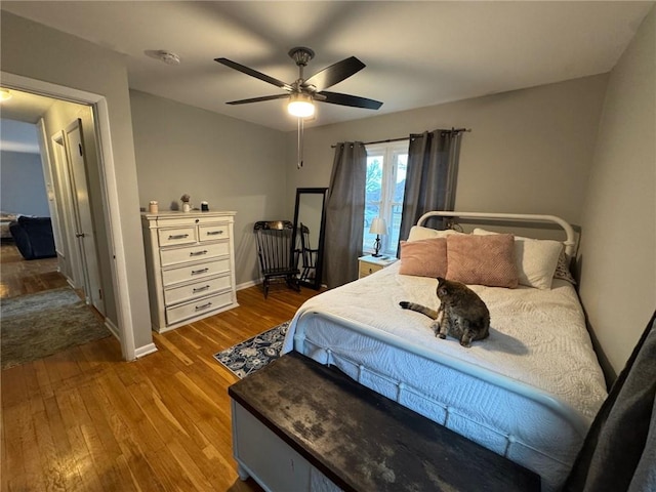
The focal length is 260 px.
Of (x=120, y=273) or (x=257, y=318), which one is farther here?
(x=257, y=318)

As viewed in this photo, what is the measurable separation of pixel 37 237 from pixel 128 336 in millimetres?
4983

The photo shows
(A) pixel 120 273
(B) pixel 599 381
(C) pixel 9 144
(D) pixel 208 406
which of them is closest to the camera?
(B) pixel 599 381

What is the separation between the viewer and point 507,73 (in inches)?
80.0

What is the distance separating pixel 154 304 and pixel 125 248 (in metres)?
0.76

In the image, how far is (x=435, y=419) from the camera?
1.07 metres

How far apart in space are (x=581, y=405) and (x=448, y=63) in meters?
2.13

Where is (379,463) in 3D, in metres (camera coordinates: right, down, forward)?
(0.18, 0.75, 0.90)

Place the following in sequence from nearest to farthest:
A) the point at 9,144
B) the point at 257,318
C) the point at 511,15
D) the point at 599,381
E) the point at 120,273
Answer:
the point at 599,381 < the point at 511,15 < the point at 120,273 < the point at 257,318 < the point at 9,144

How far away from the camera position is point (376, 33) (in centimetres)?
158

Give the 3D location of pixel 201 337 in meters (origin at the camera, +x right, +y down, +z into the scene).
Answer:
(-1.21, 0.88, 2.51)

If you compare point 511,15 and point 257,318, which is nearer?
point 511,15

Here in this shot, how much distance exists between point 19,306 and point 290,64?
400 cm

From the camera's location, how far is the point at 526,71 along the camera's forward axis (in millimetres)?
1992

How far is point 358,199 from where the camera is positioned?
11.1 ft

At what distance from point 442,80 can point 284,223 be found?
100 inches

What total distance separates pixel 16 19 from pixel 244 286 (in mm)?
3086

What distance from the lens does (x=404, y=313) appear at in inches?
54.9

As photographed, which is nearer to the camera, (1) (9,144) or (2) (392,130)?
(2) (392,130)

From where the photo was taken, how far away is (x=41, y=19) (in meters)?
1.52

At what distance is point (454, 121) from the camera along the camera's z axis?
267 cm

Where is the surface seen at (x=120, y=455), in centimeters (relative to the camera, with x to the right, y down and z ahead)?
(-110, 111, 139)

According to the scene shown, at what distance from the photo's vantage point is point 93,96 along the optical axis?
1.78 m
